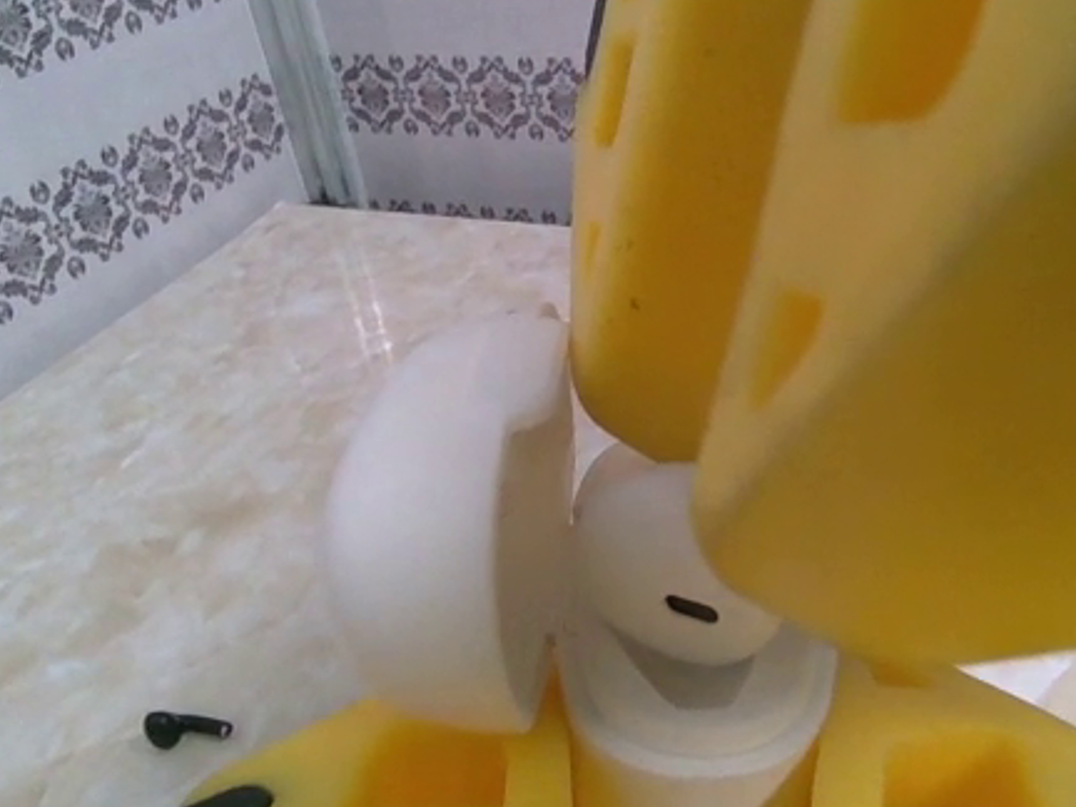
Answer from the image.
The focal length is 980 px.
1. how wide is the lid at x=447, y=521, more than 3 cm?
No.
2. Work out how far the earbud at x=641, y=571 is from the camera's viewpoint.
The depth is 6.9 cm.
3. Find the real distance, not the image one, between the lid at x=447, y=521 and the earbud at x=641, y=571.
About 1.5 cm.
